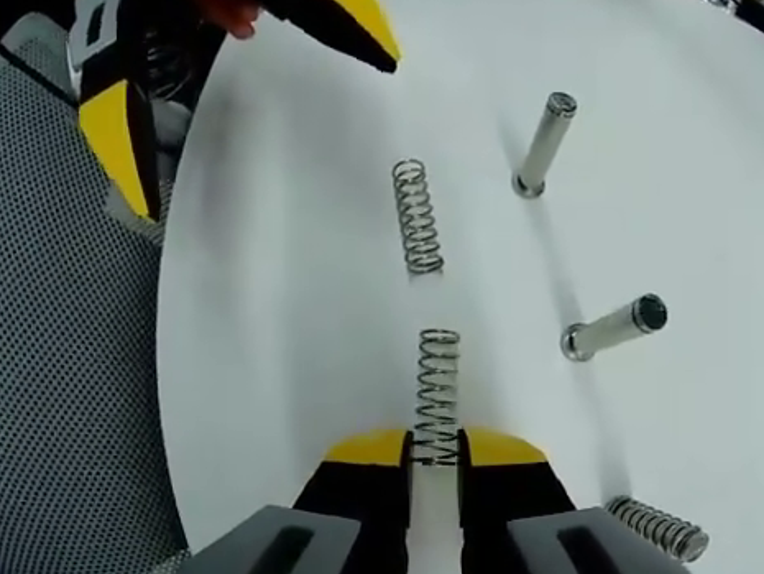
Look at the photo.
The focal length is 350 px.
To fit around the gripped spring at (437, 367), the fingers should spread 0.6 inches.
The gripped spring at (437, 367) appears at a camera distance of 5.4 inches.
